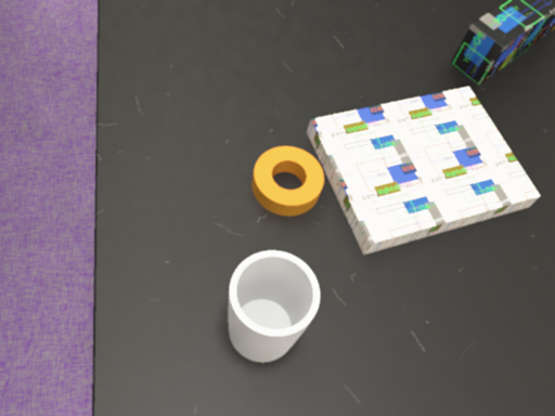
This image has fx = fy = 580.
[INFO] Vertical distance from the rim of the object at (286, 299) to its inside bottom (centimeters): 7
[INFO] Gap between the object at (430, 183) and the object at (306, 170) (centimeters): 1
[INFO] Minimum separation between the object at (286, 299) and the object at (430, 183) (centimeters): 9
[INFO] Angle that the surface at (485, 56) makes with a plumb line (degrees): 0
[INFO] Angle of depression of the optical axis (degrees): 59
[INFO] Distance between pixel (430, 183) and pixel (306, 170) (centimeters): 12
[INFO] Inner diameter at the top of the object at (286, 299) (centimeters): 5
